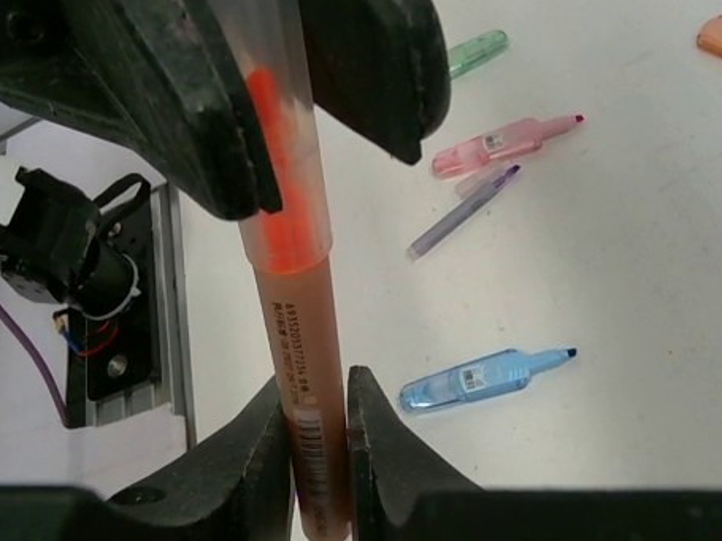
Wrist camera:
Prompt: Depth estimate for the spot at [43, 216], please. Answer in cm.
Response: About 44.7cm

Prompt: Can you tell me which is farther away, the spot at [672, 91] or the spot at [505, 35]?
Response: The spot at [505, 35]

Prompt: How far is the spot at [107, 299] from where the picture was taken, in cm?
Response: About 52.1cm

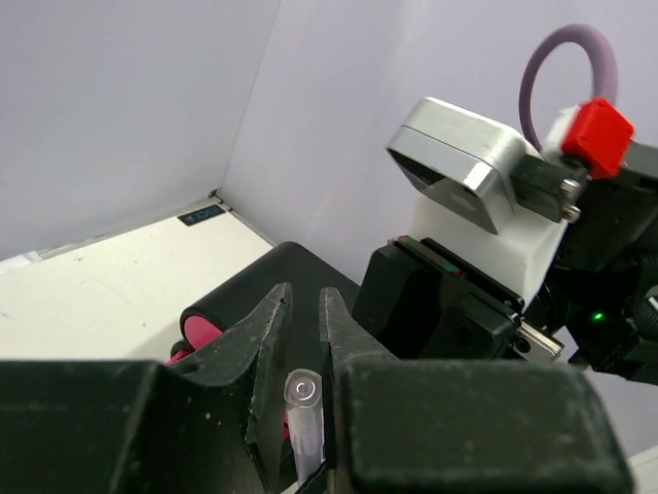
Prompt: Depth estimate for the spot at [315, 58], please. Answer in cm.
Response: About 72.9cm

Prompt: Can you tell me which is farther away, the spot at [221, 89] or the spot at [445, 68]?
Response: The spot at [221, 89]

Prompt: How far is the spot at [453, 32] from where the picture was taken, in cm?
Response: About 60.9cm

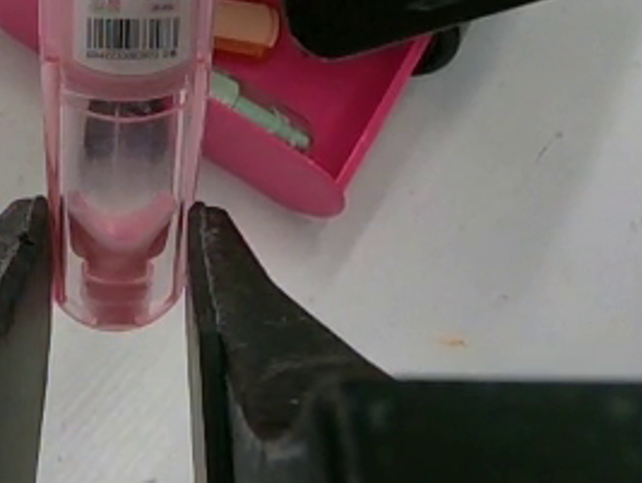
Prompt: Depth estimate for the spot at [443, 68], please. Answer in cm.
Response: About 45.5cm

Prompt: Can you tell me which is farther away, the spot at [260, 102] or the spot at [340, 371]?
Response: The spot at [260, 102]

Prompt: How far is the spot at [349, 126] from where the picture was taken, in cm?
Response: About 40.6cm

